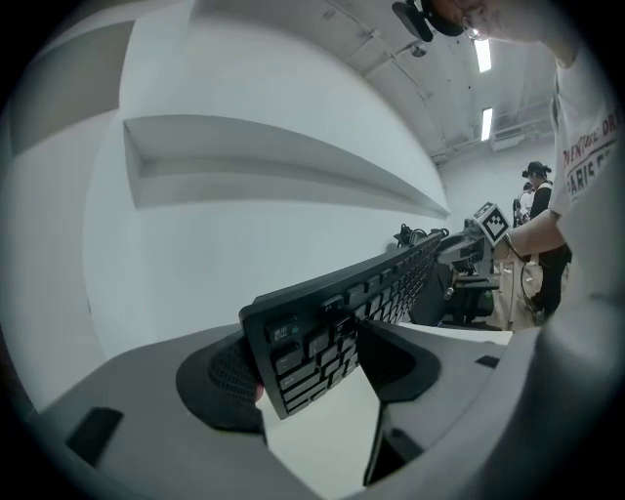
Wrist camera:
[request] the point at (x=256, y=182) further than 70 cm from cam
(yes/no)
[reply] No.
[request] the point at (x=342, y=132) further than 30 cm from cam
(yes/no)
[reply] Yes.
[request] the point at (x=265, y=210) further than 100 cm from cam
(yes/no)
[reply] No.
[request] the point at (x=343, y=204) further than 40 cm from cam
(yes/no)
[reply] Yes.
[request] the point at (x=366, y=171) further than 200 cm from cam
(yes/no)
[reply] No.
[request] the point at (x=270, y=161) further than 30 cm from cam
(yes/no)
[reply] Yes.
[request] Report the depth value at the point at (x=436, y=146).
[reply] About 243.3 cm.
